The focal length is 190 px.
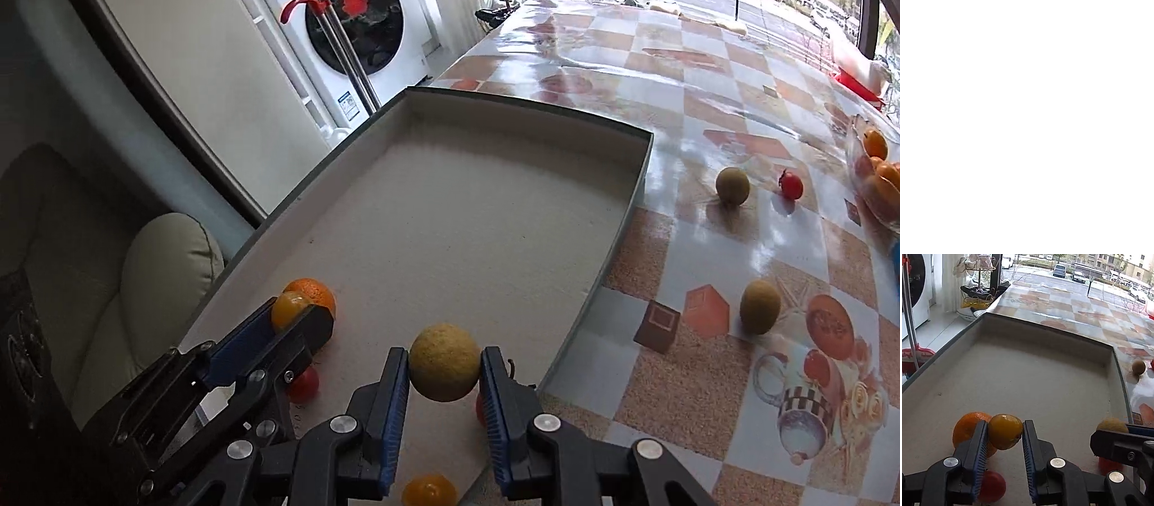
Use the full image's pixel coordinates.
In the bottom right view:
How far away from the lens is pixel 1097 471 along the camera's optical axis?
154mm

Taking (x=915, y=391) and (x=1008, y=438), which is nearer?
(x=1008, y=438)

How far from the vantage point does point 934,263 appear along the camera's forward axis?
1445mm

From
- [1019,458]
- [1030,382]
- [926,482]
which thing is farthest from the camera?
[1030,382]

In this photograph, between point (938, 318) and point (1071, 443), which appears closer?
point (1071, 443)

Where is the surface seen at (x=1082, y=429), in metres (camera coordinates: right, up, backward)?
(0.057, -0.051, -0.189)

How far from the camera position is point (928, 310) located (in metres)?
1.407

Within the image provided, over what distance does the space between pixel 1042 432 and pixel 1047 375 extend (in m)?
0.090

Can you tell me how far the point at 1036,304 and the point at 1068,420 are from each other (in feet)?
1.177

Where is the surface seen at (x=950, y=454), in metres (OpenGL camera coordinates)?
(-0.063, -0.063, -0.143)

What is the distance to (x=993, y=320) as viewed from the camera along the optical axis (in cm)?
28.9

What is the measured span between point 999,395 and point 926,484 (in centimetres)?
14.7

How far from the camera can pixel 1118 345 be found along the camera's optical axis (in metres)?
0.366

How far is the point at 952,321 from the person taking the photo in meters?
1.519

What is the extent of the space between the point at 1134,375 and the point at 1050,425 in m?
0.196

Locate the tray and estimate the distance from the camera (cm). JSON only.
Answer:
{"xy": [1111, 354], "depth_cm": 27.1}

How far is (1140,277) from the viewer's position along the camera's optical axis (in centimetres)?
239.4

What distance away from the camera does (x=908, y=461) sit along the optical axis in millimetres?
127
